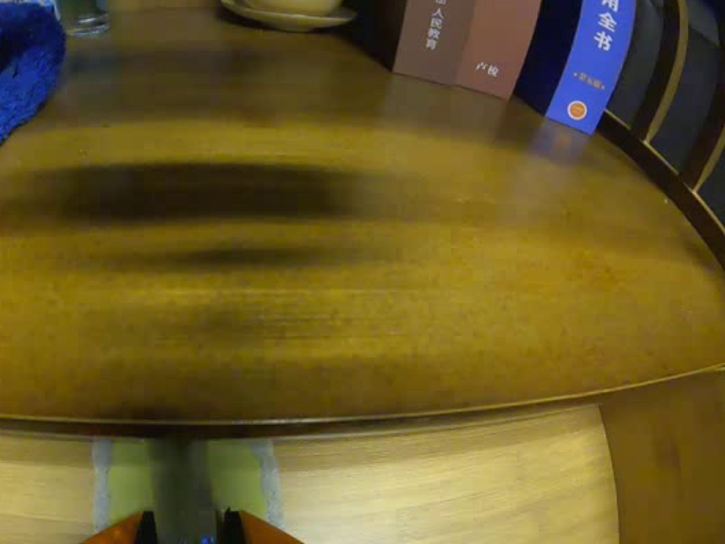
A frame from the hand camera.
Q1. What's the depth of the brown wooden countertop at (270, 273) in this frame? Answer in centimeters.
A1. The depth is 9.9 centimeters.

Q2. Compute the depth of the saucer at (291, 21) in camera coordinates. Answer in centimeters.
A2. Approximately 23.4 centimeters.

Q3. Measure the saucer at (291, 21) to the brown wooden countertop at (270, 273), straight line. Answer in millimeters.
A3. Straight line: 222 millimeters.

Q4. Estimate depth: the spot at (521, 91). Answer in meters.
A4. Roughly 0.247 meters from the viewpoint.

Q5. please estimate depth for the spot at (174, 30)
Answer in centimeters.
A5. That's 21.4 centimeters.

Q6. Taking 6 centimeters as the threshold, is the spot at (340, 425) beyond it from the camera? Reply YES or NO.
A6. YES

